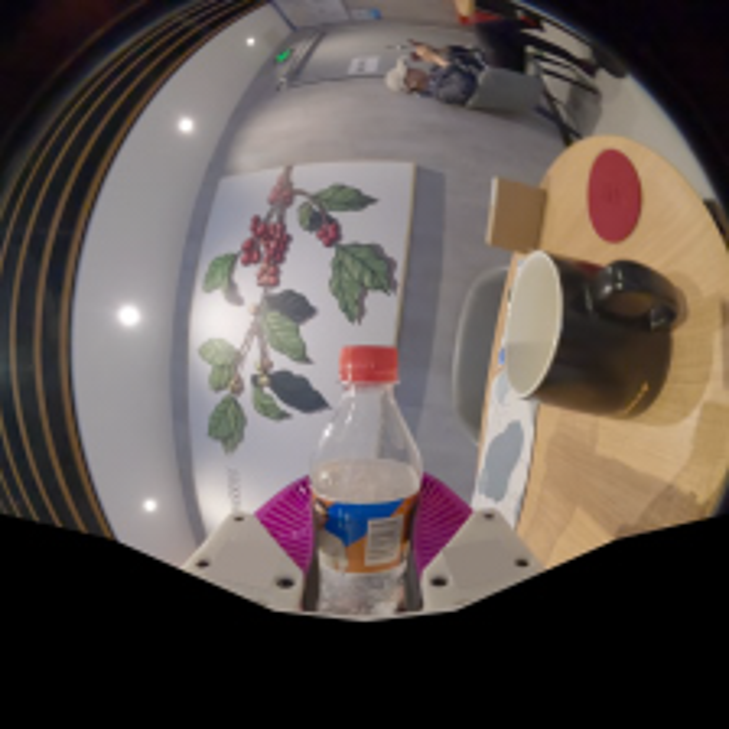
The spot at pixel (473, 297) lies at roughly 104.5 cm from the camera.
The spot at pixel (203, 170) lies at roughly 143.2 cm from the camera.
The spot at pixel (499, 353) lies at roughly 51.6 cm from the camera.
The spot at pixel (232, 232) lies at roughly 139.8 cm from the camera.
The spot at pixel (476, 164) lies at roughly 115.0 cm from the camera.
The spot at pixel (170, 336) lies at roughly 161.0 cm from the camera.
